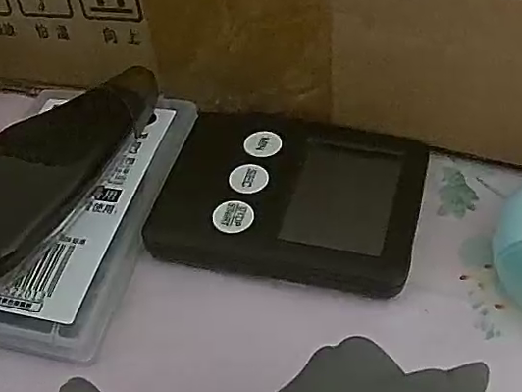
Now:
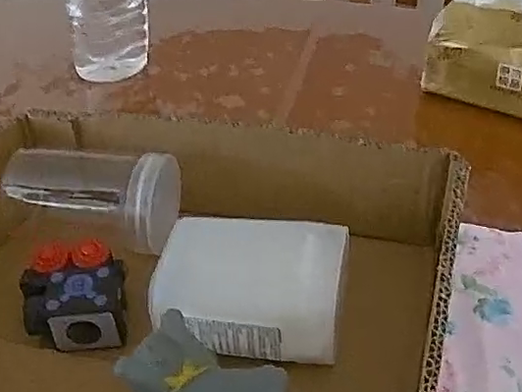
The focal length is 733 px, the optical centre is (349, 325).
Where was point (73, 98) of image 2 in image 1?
out of view
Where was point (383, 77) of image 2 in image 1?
out of view
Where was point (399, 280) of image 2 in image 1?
out of view
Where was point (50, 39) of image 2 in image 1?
out of view
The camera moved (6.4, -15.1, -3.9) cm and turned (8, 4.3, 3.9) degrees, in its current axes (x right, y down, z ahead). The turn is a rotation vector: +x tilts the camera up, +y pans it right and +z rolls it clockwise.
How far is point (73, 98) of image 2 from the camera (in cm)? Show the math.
Match in image 1: out of view, so can't triangulate
Depth by eye ≈ 51.5 cm
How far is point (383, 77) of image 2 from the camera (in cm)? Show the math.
Match in image 1: out of view, so can't triangulate
Depth by eye ≈ 54.2 cm
